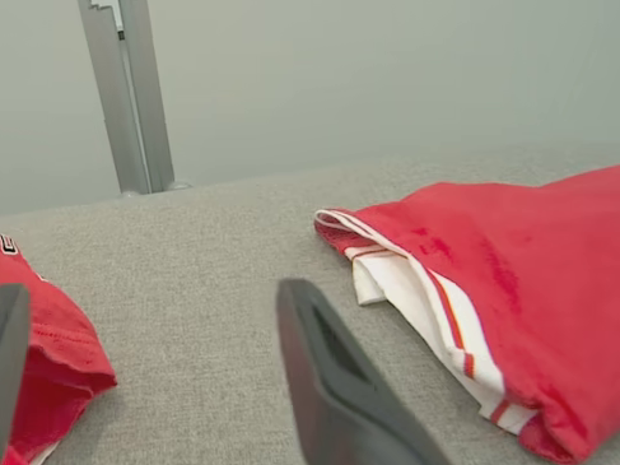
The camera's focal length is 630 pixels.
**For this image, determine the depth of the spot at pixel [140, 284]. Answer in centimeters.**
Roughly 35.7 centimeters.

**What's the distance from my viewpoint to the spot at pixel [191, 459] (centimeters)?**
It's 25.1 centimeters away.

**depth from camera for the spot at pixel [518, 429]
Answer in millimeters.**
264 millimeters from the camera.

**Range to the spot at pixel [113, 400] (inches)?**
The depth is 10.9 inches.

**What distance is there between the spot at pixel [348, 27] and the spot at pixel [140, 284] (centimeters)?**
I get 49.1 centimeters.

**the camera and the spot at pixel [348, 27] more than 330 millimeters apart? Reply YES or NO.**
YES

